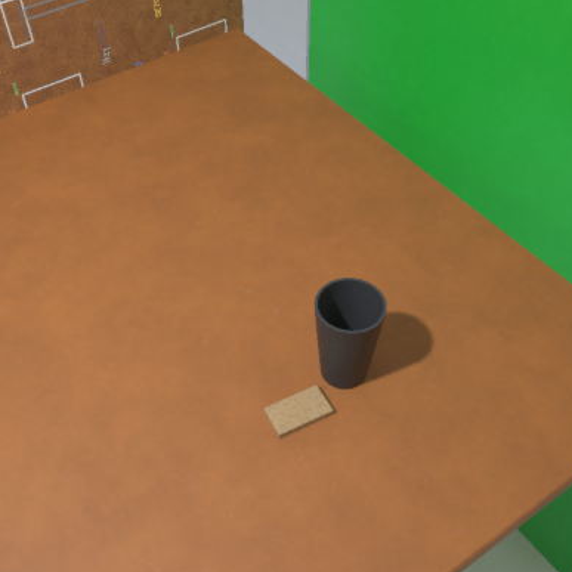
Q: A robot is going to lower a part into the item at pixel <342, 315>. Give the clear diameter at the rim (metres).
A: 0.06 metres
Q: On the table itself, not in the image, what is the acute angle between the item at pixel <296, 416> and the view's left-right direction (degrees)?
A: 28 degrees
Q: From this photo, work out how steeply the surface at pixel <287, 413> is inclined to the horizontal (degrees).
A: 0 degrees
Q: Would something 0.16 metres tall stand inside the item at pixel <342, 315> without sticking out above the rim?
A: no
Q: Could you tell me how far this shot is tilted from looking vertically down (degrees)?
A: 41 degrees
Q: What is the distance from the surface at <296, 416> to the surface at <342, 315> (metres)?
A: 0.11 metres
